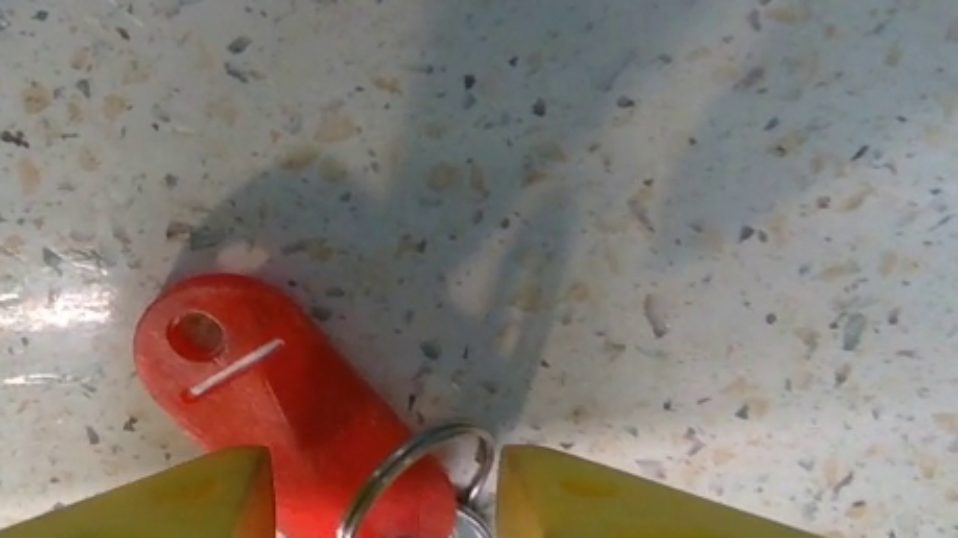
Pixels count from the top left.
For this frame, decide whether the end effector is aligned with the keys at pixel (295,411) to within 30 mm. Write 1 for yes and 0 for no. 1
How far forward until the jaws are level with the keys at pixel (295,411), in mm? approx. 5 mm
